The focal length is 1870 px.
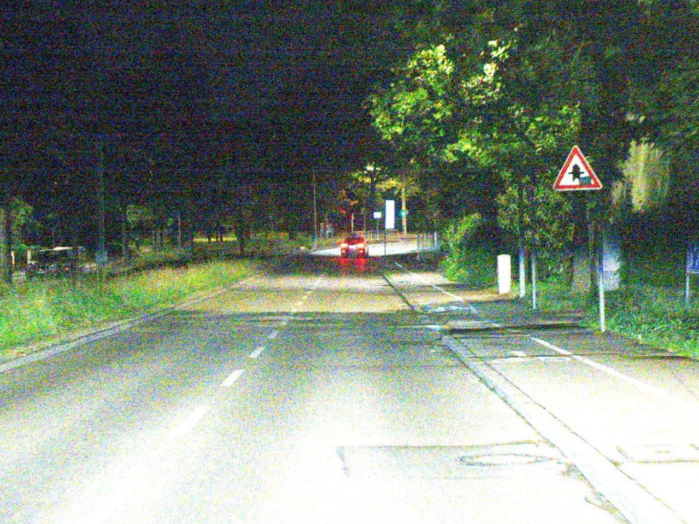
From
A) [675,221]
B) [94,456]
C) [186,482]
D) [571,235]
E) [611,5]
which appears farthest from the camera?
[571,235]

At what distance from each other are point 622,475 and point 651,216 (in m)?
36.5

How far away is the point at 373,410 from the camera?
18496 mm

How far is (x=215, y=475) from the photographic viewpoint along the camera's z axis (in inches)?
516

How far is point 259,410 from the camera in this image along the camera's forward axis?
60.8 feet

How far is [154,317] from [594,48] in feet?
57.2

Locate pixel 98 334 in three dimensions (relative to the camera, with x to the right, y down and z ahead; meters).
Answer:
(-4.46, 1.29, 33.27)

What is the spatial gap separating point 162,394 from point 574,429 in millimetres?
6786

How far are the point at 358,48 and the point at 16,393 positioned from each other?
1046 inches

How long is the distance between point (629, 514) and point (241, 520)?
2258mm

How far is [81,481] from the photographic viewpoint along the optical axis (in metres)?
12.7

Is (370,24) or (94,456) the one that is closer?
(94,456)

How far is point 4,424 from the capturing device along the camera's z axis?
55.8 ft

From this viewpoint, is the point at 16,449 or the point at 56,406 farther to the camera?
the point at 56,406

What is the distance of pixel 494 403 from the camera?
19452 mm

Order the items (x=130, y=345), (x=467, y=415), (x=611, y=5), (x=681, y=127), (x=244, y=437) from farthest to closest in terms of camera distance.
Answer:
(x=130, y=345), (x=611, y=5), (x=681, y=127), (x=467, y=415), (x=244, y=437)

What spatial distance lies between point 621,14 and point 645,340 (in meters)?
5.04

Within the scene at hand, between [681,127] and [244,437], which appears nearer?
[244,437]

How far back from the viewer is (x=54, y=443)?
1518 cm

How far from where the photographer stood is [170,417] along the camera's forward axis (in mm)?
17665

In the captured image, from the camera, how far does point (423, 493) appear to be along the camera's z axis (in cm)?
1210

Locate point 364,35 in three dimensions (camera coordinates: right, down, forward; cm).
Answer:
(37, -552, 4595)

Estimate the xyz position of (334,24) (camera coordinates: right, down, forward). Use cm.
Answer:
(-37, -576, 4592)
